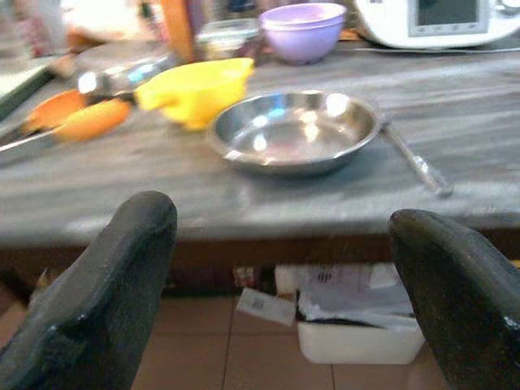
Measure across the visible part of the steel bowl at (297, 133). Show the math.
True span ≈ 15.5 cm
Edges: (209, 140), (380, 127)
Span in the image = √((380 − 209)² + (140 − 127)²) = 171 px
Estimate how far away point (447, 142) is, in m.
0.323
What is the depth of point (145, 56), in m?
0.487
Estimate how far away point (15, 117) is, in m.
0.485
